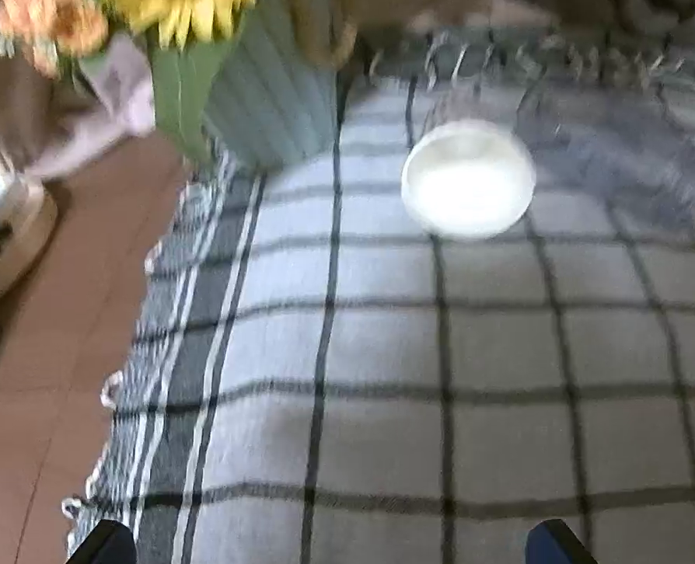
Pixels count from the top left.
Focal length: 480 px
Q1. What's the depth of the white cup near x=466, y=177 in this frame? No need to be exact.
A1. 254 millimeters

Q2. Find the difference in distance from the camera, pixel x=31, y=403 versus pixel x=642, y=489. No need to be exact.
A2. 109 millimeters

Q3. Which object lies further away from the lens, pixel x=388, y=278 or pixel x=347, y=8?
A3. pixel x=347, y=8

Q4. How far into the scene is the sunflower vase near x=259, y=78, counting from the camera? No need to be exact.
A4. 299 millimeters

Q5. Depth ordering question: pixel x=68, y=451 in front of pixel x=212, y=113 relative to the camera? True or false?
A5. true

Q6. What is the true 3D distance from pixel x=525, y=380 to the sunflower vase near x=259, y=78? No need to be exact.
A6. 248 millimeters

